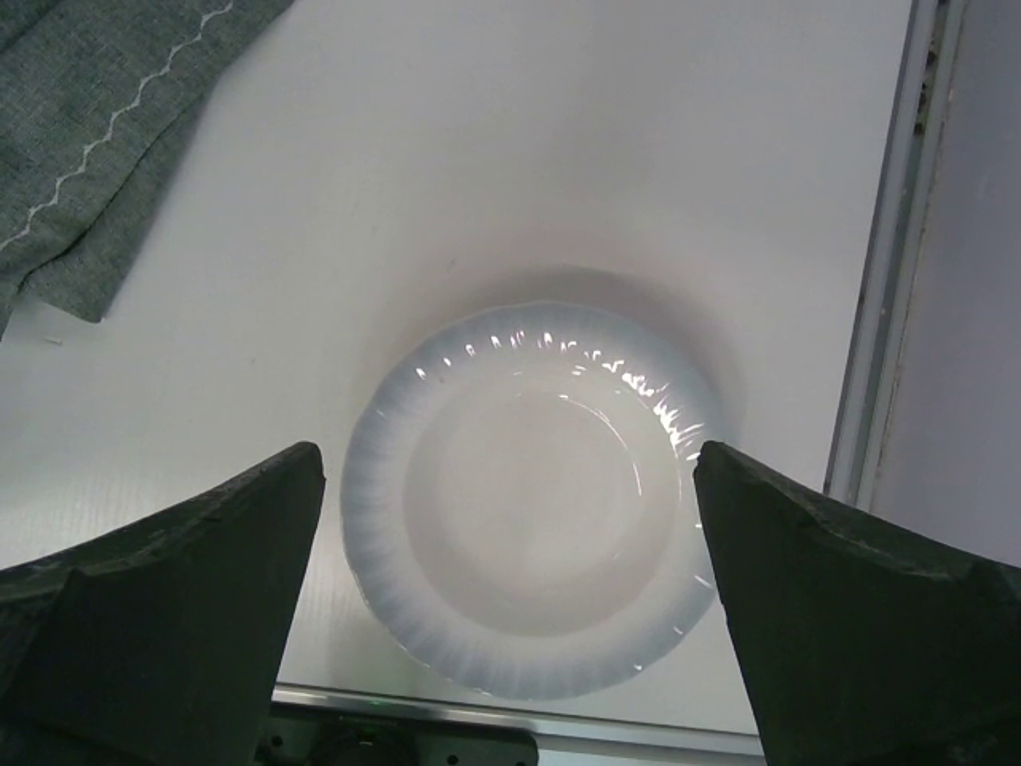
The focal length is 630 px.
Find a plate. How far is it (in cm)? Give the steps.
Pixel: (527, 551)
Edges: (518, 698), (541, 303)
Size in pixels = √((541 - 518)² + (698 - 303)²) = 396 px
Real size ≈ 20.4 cm
Depth = focal length × real size / size in pixels = 630 × 20.4 / 396 = 32.5 cm
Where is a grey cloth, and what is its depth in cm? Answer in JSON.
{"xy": [107, 80], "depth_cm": 32.8}
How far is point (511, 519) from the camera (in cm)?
34.7
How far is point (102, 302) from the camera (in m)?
0.34
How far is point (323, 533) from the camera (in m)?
0.35
